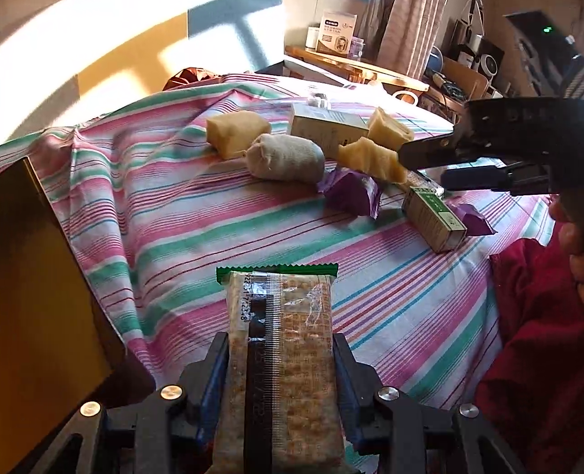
**Question:** From where the camera sits, does the surface at x=314, y=127 lie nearer than the surface at x=177, y=206? True or false?
**Answer:** false

**Question:** what is distance of the surface at x=78, y=157 to the camera
Report lengths in millimetres. Digits only.
**Answer:** 241

**Question:** How far apart, point to point, are the surface at x=177, y=206 and the surface at x=447, y=389 (millimetres)? Digits only.
**Answer:** 257

